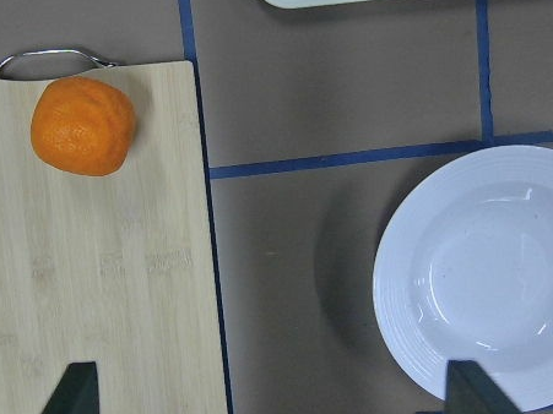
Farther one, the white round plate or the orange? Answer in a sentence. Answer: I think the white round plate.
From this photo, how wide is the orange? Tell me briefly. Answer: Just about 7.1 cm.
